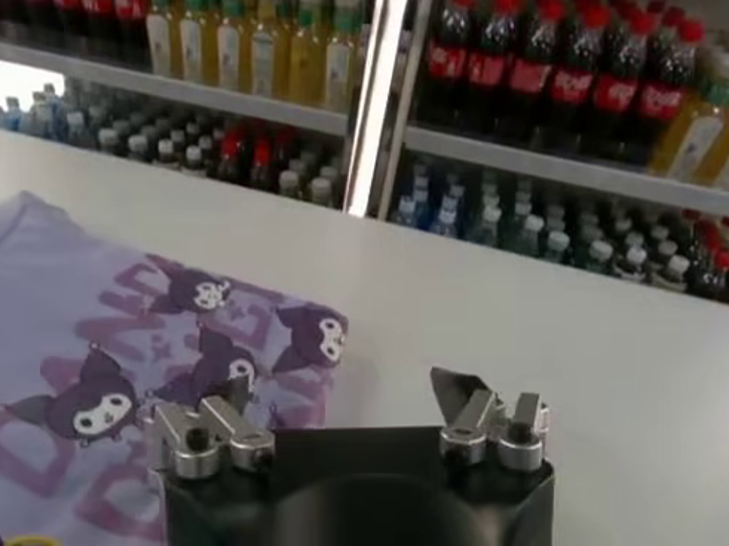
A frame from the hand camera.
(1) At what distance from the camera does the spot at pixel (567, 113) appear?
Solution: 0.874 metres
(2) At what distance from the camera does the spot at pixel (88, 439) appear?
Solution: 0.217 metres
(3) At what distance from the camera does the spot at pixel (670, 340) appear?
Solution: 0.373 metres
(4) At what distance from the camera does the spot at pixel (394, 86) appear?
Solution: 0.858 metres
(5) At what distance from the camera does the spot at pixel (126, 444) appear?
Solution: 0.217 metres
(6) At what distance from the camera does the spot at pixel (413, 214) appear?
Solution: 1.021 metres
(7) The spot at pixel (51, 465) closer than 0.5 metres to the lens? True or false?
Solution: True
